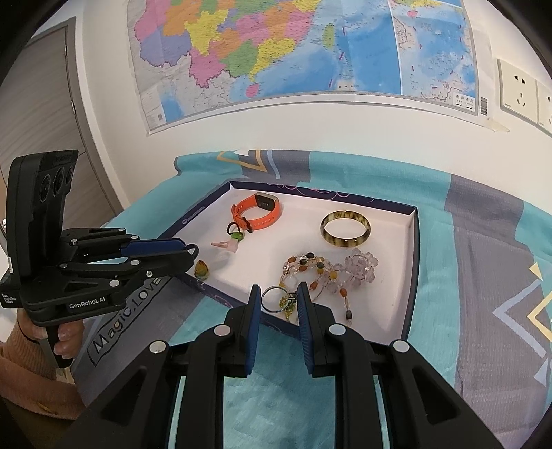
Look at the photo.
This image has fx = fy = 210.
From the camera's point of view, which is nearer: pixel 249,67 or pixel 263,264?
pixel 263,264
From the camera's point of view, which is nearer: the green-and-pink charm at 233,241 or pixel 210,291?
pixel 210,291
From the camera's point of view, which is nearer: pixel 188,105 or the small yellow-green charm at 201,268?
small yellow-green charm at 201,268
From the camera's point of view, which is nearer: pixel 157,250 or pixel 412,107?
pixel 157,250
i need the depth for pixel 389,391
Give it in cm. Digits only.
5.4
Compute the norm of the vector from the small yellow-green charm at 201,268 to the green-and-pink charm at 233,241. Give it in cm. Digits only.
5.4
In three-dimensional space, how far apart are pixel 389,391 and pixel 263,264 (cm)? Digits only.
18.9
Distance, pixel 412,107 to pixel 249,67 (cm)? Digits only.
30.7
